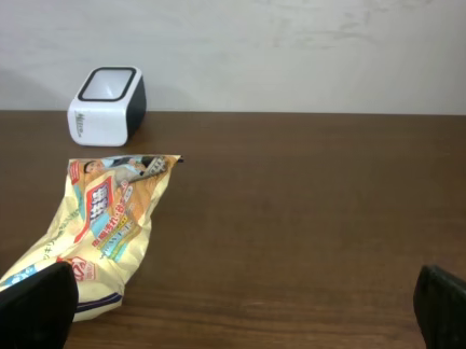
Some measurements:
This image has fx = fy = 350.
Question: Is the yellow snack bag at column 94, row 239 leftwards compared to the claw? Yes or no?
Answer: yes

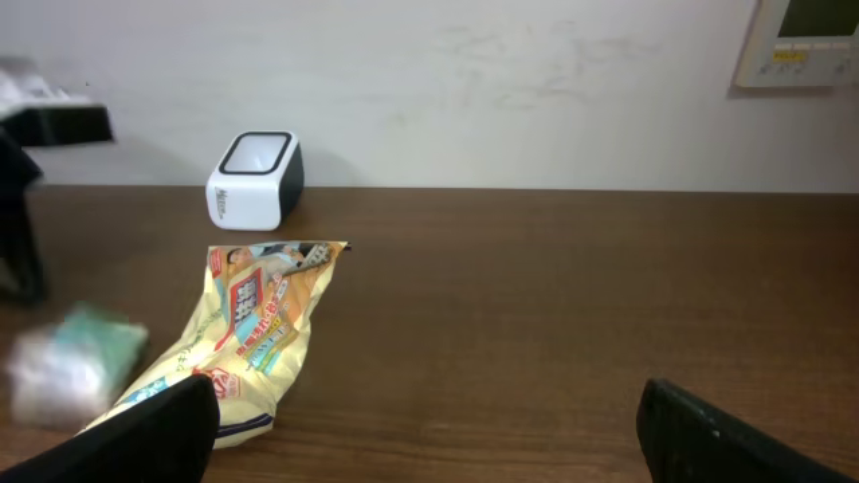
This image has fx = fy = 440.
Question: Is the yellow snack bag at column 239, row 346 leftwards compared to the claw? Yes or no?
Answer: yes

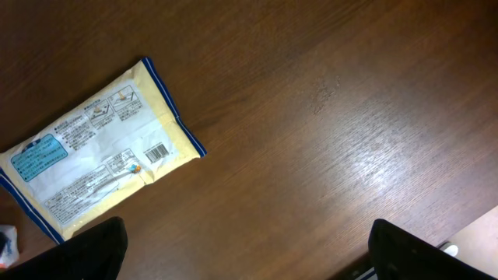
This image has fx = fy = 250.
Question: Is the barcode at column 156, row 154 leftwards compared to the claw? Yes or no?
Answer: yes

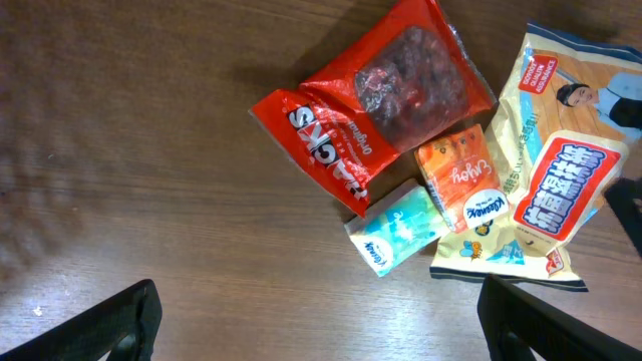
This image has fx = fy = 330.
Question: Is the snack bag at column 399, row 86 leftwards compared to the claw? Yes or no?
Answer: no

